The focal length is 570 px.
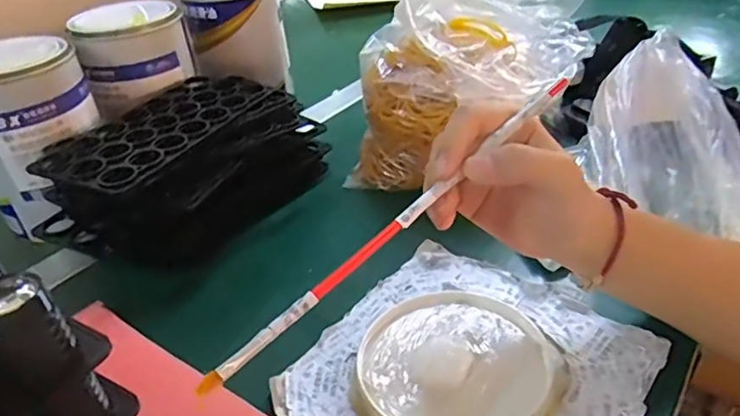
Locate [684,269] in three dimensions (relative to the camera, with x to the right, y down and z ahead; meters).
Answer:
(0.193, 0.038, 0.342)

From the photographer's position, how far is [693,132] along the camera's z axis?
0.46 metres

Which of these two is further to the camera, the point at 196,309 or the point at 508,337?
the point at 196,309

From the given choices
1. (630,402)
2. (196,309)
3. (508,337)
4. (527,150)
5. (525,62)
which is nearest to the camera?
(527,150)

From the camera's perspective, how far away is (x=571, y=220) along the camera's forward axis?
0.32m

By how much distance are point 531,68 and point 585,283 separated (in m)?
0.25

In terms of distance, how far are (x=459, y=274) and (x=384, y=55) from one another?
8.49 inches

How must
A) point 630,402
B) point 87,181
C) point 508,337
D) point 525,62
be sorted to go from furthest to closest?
point 525,62 → point 87,181 → point 508,337 → point 630,402

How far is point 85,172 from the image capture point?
1.427 ft

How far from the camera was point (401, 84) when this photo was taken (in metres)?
0.50

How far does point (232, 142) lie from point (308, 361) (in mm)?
206

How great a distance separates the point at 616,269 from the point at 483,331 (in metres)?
0.09

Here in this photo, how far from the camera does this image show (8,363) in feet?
0.63

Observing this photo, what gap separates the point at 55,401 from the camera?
206mm

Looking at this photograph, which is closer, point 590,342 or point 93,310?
point 590,342

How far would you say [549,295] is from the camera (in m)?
0.41

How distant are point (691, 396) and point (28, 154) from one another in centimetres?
90.6

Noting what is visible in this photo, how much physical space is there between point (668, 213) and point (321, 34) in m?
0.77

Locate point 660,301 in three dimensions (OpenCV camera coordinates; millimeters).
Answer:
(185, 60, 354)

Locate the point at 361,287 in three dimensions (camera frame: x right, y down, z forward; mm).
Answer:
(-6, 61, 435)

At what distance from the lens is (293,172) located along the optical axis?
561 millimetres

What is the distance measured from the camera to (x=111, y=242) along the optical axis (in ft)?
1.49

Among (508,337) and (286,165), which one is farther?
(286,165)
